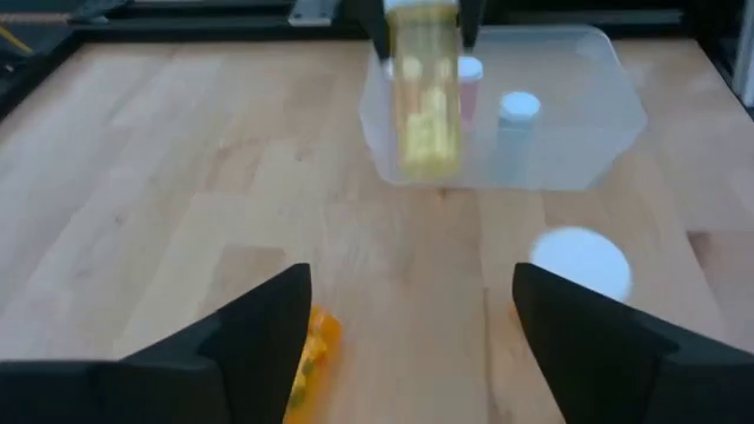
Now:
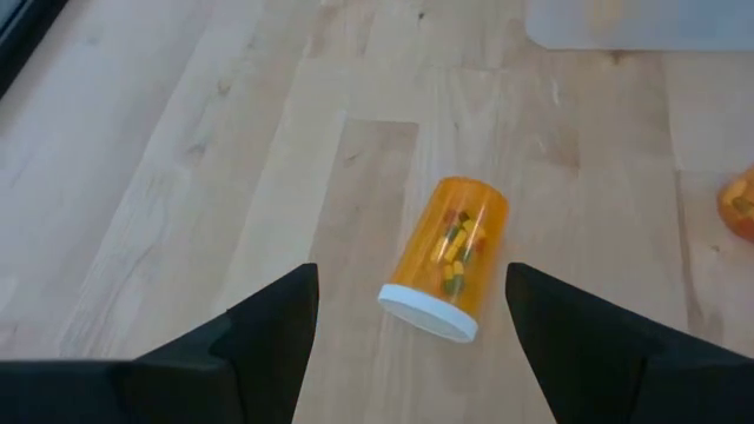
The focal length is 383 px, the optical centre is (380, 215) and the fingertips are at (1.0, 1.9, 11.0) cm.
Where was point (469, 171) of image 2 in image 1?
[324, 289]
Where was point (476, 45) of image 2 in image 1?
[340, 182]
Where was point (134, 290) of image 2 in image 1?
out of view
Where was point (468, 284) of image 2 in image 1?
[308, 394]
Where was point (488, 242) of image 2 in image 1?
[327, 354]
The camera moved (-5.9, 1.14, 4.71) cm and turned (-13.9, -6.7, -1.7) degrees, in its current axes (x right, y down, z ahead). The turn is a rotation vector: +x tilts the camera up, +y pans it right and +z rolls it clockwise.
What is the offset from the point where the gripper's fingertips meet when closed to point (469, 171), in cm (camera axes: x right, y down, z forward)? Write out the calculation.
Same point in image 1: (324, 289)
Lens distortion: small
With the camera's turn undone = (324, 289) rotated by (13.9, 6.7, 1.7) degrees = (369, 194)
Parallax in x = 369 − 469 = -100 px
Pixels from centre = 369 − 380 = -11 px
Depth = (focal length × move right − pixels from centre × move ahead) / parallax = (383 × (-5.9) − (-11) × 4.71) / (-100) = (-2259.7 − (-51.81)) / (-100) = -2207.89 / (-100) = 22.1 cm
Right of the camera = (x − centre x) × depth / focal length = (469 − 380) × 22.1 / 383 = 5.1 cm
Down from the camera = (y − centre y) × depth / focal length = (171 − 215) × 22.1 / 383 = -2.5 cm
Offset = (right, down, depth) − fingertips = (5.1, -2.5, 22.1) − (1.0, 1.9, 11.0) = (4.1, -4.4, 11.1) cm
Between the fingers? no
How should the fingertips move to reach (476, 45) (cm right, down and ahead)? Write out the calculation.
Same point in image 1: (340, 182)
Lens distortion: small
With the camera's turn undone = (340, 182) rotated by (13.9, 6.7, 1.7) degrees = (387, 84)
Parallax in x = 387 − 476 = -89 px
Pixels from centre = 387 − 380 = 7 px
Depth = (focal length × move right − pixels from centre × move ahead) / parallax = (383 × (-5.9) − 7 × 4.71) / (-89) = (-2259.7 − 32.97) / (-89) = -2292.67 / (-89) = 25.8 cm
Right of the camera = (x − centre x) × depth / focal length = (476 − 380) × 25.8 / 383 = 6.5 cm
Down from the camera = (y − centre y) × depth / focal length = (45 − 215) × 25.8 / 383 = -11.5 cm
Offset = (right, down, depth) − fingertips = (6.5, -11.5, 25.8) − (1.0, 1.9, 11.0) = (5.5, -13.4, 14.8) cm
Between the fingers? no
